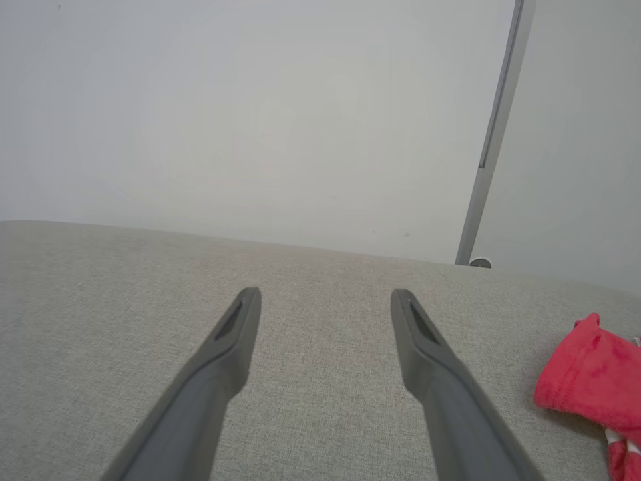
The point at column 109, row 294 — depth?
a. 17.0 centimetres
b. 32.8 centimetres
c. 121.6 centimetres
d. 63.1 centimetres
b
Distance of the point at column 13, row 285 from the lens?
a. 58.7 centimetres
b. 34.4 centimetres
b
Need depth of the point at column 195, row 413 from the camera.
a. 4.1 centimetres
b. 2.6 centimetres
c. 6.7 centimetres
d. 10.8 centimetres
c
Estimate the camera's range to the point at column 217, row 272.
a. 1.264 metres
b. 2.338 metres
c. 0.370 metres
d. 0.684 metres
c
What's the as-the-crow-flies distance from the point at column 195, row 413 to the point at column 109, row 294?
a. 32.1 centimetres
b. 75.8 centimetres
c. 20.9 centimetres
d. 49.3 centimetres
a
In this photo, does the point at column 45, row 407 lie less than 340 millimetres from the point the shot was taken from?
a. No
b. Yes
b
